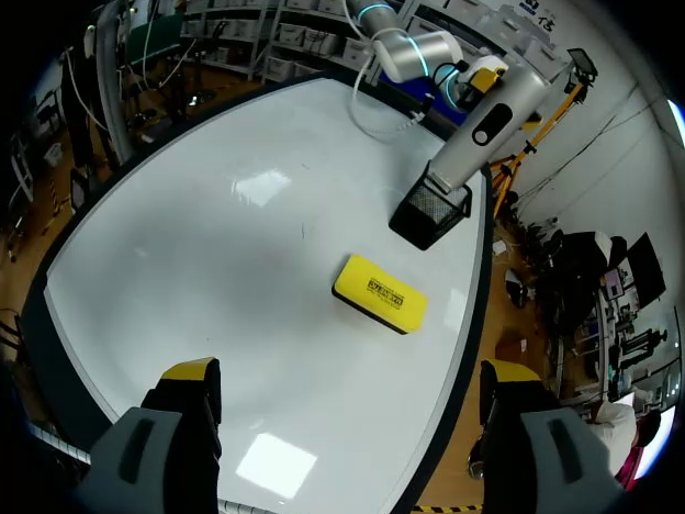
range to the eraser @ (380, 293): 26.5 centimeters
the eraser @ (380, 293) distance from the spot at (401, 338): 6.2 centimeters
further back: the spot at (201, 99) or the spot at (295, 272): the spot at (201, 99)
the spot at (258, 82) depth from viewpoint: 193.7 centimeters
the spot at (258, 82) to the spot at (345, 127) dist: 245.3 centimeters
